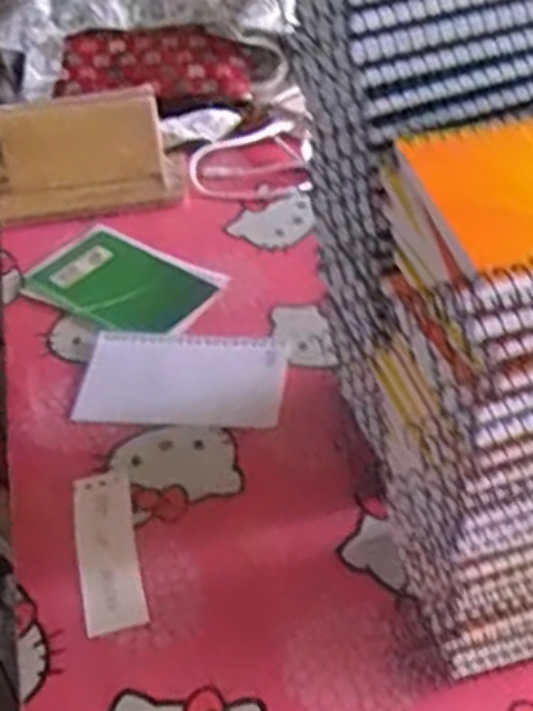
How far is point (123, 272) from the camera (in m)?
0.698
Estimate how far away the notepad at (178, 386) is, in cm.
62.1
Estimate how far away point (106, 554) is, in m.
0.528
